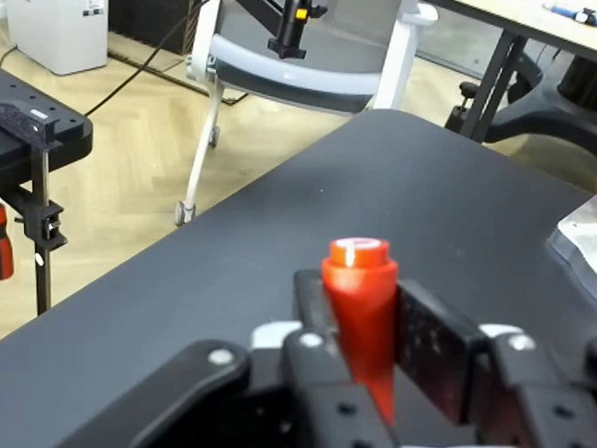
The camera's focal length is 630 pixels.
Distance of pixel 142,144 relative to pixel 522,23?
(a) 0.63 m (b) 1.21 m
b
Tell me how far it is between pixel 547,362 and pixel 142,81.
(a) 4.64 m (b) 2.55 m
b
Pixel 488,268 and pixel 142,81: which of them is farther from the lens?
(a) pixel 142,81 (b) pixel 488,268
a
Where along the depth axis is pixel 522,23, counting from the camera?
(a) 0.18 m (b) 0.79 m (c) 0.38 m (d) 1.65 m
d
